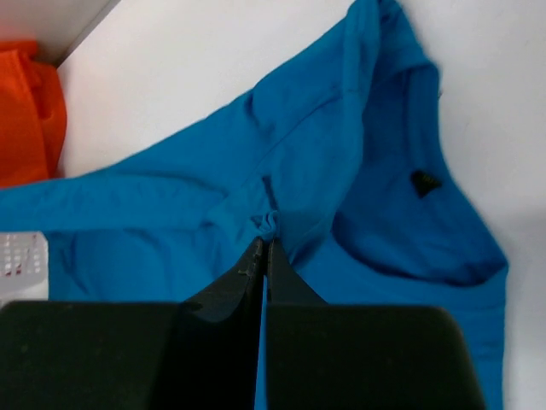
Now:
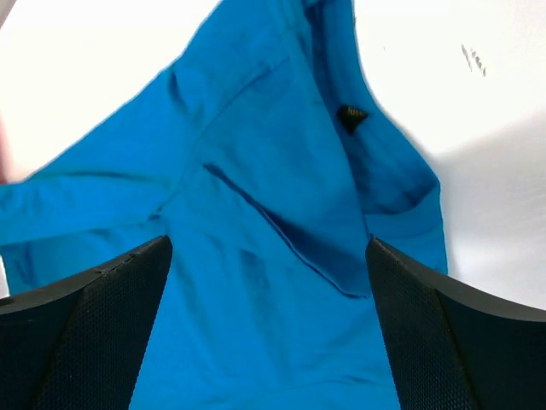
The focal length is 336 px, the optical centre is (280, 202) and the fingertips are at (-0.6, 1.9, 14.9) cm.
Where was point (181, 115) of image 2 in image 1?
[254, 131]
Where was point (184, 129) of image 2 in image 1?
[254, 143]
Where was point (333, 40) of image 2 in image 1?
[415, 107]
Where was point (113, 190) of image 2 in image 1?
[175, 192]
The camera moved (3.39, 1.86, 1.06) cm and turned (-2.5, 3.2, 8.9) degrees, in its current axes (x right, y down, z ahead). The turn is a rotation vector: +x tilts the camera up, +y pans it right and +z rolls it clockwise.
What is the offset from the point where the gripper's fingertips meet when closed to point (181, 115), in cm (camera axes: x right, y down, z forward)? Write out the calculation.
Match in image 1: (254, 131)
Lens distortion: small
Corrected for the turn = (254, 131) rotated by (2.5, -3.2, -8.9) degrees = (223, 121)
Parallax in x = 223 - 181 = 42 px
Pixels from centre = 223 - 280 = -57 px
Depth = (focal length * move right - pixels from centre * move ahead) / parallax = (336 * 3.39 - (-57) * 1.06) / 42 = (1139.04 - (-60.42)) / 42 = 1199.46 / 42 = 28.6 cm
Right of the camera = (x - centre x) * depth / focal length = (181 - 280) * 28.6 / 336 = -8.4 cm
Down from the camera = (y - centre y) * depth / focal length = (115 - 202) * 28.6 / 336 = -7.4 cm
From the fingertips = (right, down, depth) - fingertips = (-8.4, -7.4, 28.6) - (-0.6, 1.9, 14.9) = (-7.8, -9.3, 13.7) cm
Between the fingers? no
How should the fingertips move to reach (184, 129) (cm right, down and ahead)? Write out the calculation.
Match in image 1: (254, 143)
Lens distortion: small
Corrected for the turn = (254, 143) rotated by (2.5, -3.2, -8.9) degrees = (225, 134)
Parallax in x = 225 - 184 = 41 px
Pixels from centre = 225 - 280 = -55 px
Depth = (focal length * move right - pixels from centre * move ahead) / parallax = (336 * 3.39 - (-55) * 1.06) / 41 = (1139.04 - (-58.3)) / 41 = 1197.34 / 41 = 29.2 cm
Right of the camera = (x - centre x) * depth / focal length = (184 - 280) * 29.2 / 336 = -8.3 cm
Down from the camera = (y - centre y) * depth / focal length = (129 - 202) * 29.2 / 336 = -6.3 cm
From the fingertips = (right, down, depth) - fingertips = (-8.3, -6.3, 29.2) - (-0.6, 1.9, 14.9) = (-7.7, -8.2, 14.3) cm
Between the fingers? no
